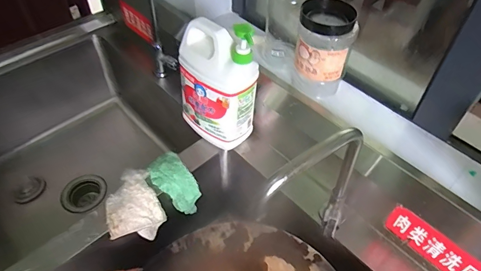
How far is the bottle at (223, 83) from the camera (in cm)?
64.5
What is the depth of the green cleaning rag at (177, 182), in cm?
68.2
